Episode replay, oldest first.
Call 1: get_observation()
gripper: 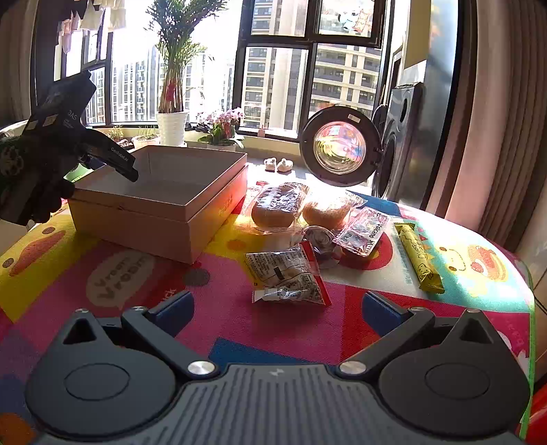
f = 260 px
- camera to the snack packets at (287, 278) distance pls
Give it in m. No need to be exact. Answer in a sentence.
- The snack packets at (287, 278) lie at roughly 0.2 m from the camera.
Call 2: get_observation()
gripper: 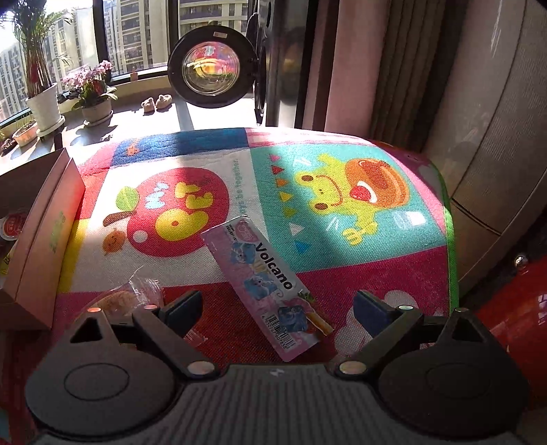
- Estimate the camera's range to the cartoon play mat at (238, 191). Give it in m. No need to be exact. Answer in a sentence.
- The estimated depth of the cartoon play mat at (238, 191) from the camera is 0.3 m.
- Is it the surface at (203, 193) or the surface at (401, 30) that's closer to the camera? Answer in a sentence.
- Looking at the surface at (203, 193) and the surface at (401, 30), what sits nearer the lens is the surface at (203, 193).
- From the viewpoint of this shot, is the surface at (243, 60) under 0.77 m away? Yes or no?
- No
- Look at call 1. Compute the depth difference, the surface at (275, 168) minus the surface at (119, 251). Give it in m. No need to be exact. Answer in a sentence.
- The depth gap between the surface at (119, 251) and the farther surface at (275, 168) is 1.9 m.
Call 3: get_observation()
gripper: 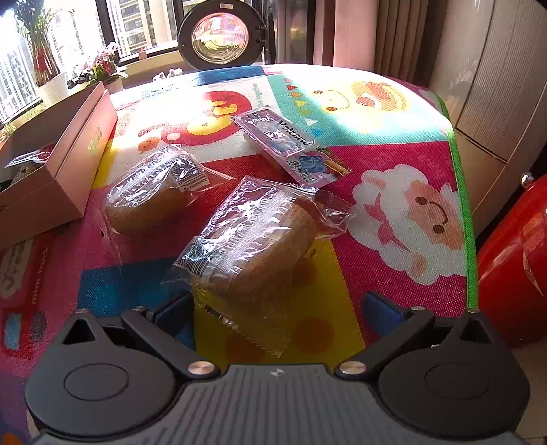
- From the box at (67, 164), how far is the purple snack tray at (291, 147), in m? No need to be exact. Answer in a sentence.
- A string stretched from the box at (67, 164) to the purple snack tray at (291, 147) would measure 0.2 m.
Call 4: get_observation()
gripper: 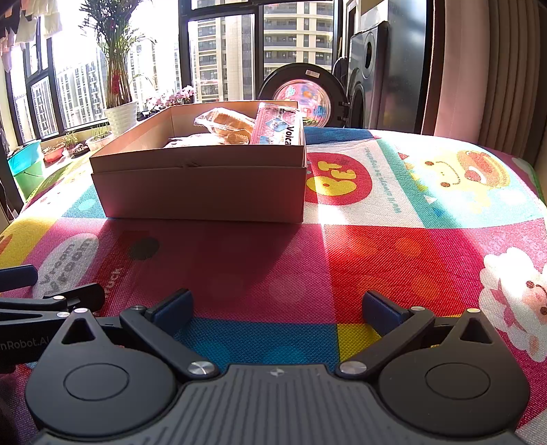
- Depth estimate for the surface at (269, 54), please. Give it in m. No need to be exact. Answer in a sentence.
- The z-distance from the camera to the surface at (269, 54) is 1.9 m.
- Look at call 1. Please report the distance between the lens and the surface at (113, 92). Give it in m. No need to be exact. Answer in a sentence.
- Along the camera's viewing axis, the surface at (113, 92) is 2.6 m out.
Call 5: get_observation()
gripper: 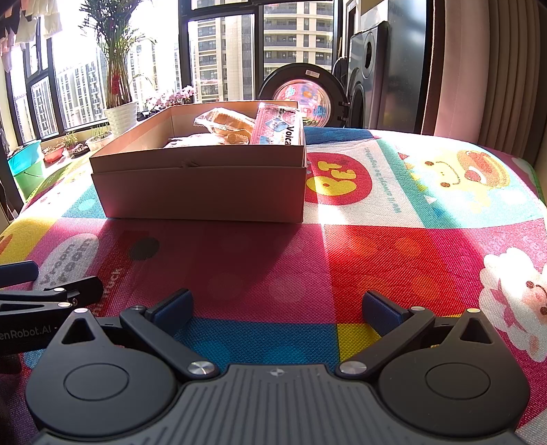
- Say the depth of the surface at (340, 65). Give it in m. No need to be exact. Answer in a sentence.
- The estimated depth of the surface at (340, 65) from the camera is 1.6 m.
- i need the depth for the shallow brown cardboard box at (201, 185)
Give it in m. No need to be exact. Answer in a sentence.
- The distance between the lens and the shallow brown cardboard box at (201, 185) is 0.2 m.
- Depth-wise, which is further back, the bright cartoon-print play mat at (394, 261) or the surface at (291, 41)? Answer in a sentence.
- Given the bright cartoon-print play mat at (394, 261) and the surface at (291, 41), the farther one from the lens is the surface at (291, 41).
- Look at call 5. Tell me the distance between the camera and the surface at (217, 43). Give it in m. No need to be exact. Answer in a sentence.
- The camera's distance to the surface at (217, 43) comes out to 1.9 m.
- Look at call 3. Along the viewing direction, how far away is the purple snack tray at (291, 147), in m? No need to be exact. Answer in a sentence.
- The depth of the purple snack tray at (291, 147) is 0.2 m.
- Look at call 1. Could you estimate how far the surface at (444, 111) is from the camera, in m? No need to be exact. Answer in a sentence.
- The z-distance from the camera to the surface at (444, 111) is 0.5 m.
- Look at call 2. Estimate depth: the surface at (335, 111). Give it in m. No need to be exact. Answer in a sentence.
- Seen from the camera, the surface at (335, 111) lies at a depth of 0.5 m.
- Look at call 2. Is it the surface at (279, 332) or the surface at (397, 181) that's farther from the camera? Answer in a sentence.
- Given the surface at (279, 332) and the surface at (397, 181), the farther one from the lens is the surface at (397, 181).
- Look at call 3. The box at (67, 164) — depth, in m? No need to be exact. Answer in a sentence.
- The camera's distance to the box at (67, 164) comes out to 0.2 m.
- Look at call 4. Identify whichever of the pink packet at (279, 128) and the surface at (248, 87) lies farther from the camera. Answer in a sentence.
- In terms of distance to the camera, between the pink packet at (279, 128) and the surface at (248, 87) the larger belongs to the surface at (248, 87).
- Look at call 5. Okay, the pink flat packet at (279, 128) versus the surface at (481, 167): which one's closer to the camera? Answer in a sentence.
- The nearer to the camera, of the pink flat packet at (279, 128) and the surface at (481, 167), is the pink flat packet at (279, 128).
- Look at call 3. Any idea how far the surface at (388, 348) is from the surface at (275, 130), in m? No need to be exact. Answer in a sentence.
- distance from the surface at (388, 348) to the surface at (275, 130) is roughly 0.2 m
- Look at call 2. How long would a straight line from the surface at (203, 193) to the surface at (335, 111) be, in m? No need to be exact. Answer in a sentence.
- The surface at (203, 193) and the surface at (335, 111) sit about 0.4 m from each other.
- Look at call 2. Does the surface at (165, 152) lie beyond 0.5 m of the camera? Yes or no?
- No
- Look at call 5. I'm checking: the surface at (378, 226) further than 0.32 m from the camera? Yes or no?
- No
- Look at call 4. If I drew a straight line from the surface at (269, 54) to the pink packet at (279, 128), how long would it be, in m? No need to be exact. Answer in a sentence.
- Measured point to point, the surface at (269, 54) and the pink packet at (279, 128) are 2.1 m apart.
